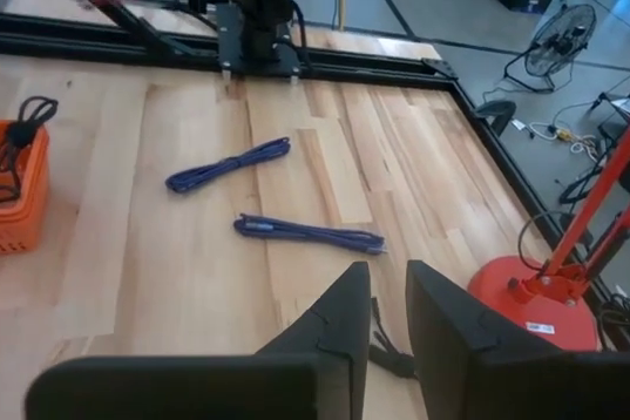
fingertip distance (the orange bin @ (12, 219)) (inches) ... 14
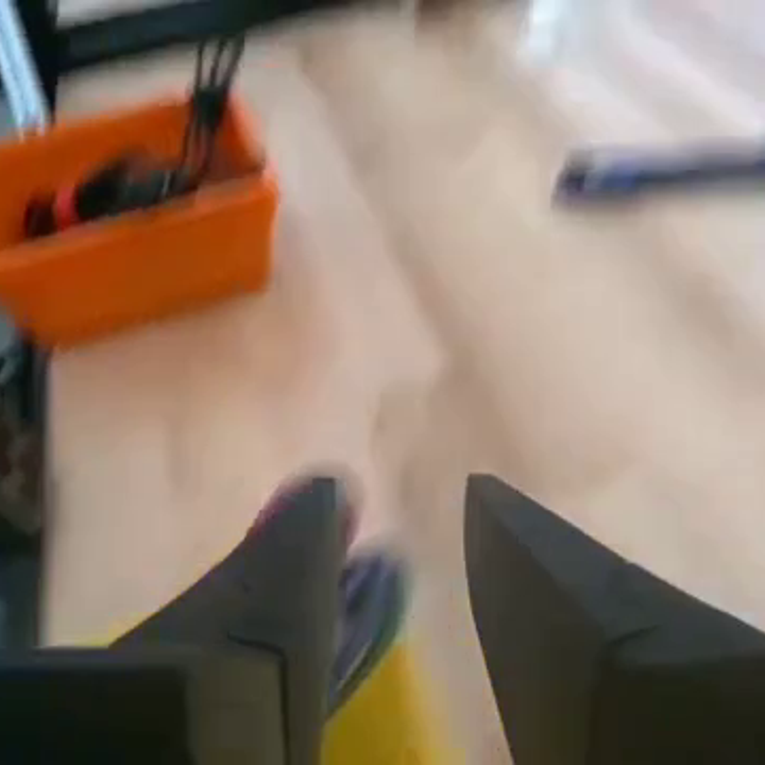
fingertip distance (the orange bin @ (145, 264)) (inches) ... 10
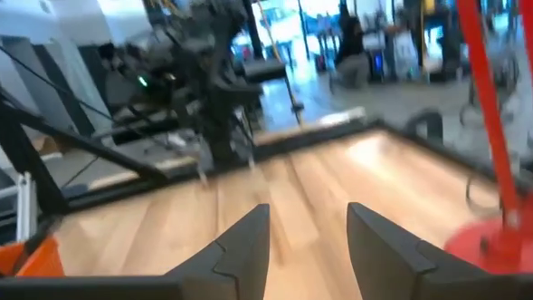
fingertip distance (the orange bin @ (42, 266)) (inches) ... 16
